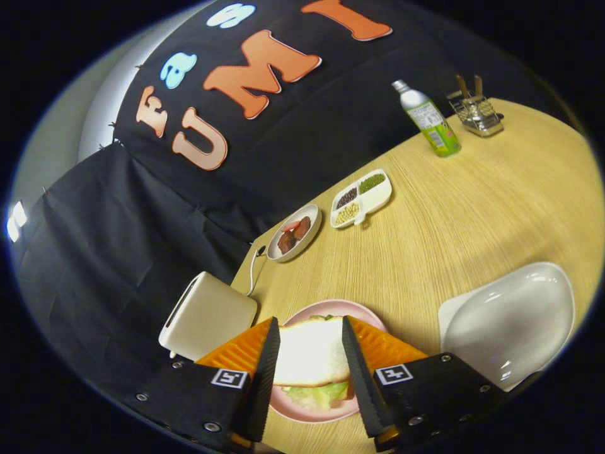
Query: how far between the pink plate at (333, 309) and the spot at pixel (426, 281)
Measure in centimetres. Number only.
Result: 12
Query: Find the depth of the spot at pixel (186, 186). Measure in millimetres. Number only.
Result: 1027
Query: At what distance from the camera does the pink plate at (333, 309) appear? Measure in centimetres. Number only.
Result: 25
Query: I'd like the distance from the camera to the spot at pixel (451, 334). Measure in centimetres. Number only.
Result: 12
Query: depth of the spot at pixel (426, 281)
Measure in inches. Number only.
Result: 8
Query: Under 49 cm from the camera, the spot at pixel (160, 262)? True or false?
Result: False
